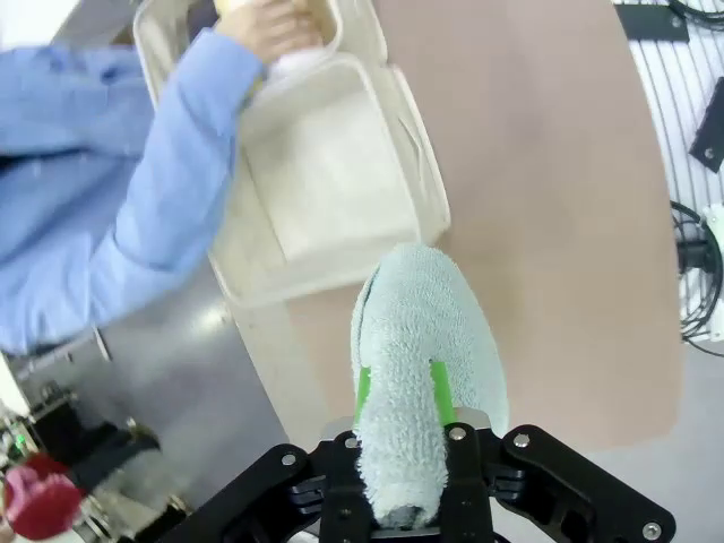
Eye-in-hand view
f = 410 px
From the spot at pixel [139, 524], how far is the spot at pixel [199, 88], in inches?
162.1 inches
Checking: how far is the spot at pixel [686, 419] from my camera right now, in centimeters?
105.4 centimeters
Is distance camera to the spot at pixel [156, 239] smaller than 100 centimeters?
yes
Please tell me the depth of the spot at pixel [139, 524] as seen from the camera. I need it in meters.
2.977 meters
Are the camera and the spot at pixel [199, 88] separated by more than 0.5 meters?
no
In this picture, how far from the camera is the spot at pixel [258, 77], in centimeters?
39.2 centimeters
